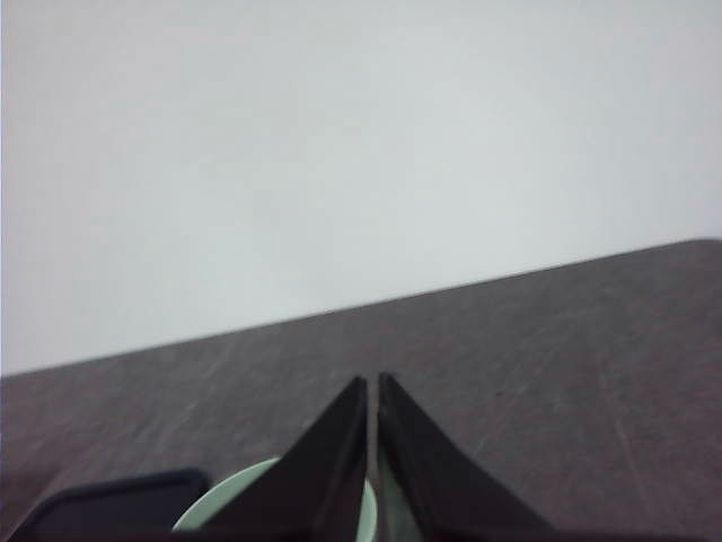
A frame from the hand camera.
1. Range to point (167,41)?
64.0 centimetres
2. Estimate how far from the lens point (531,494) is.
36.5 centimetres
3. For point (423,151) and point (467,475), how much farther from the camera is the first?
60.5 centimetres
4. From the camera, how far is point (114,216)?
72.1 centimetres
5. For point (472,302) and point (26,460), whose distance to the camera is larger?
Point (472,302)
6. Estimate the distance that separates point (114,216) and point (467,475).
75.1 centimetres
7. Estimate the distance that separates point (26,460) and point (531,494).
53.1 centimetres
